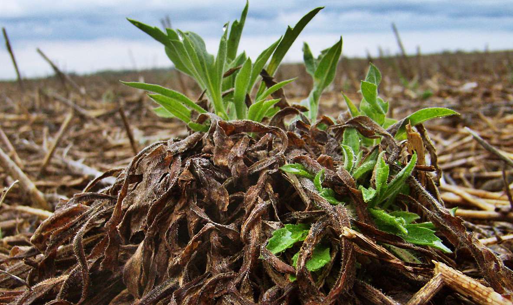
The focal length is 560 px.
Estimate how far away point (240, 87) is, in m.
0.471
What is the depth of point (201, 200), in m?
0.426
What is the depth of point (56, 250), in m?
0.450
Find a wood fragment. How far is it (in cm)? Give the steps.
Pixel: (56, 140)
Edge pixels: (40, 172), (72, 111)
Span in the image = sqrt((72 - 40)**2 + (172 - 111)**2) = 69 px
Physical span ~ 9.0 cm
Depth = focal length * physical span / span in the image = 560 * 9.0 / 69 = 73.0 cm
